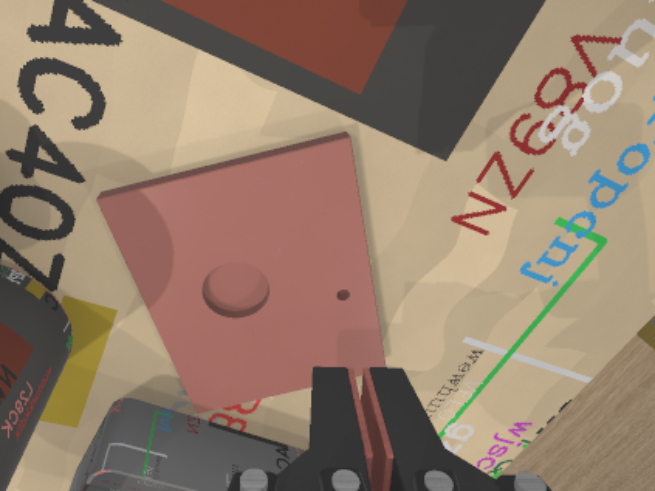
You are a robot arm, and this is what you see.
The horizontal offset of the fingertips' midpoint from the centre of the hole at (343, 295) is 36 mm.
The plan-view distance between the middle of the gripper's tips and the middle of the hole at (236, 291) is 41 mm.
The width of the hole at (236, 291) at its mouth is 30 mm.
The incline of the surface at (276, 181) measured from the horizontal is 0°.
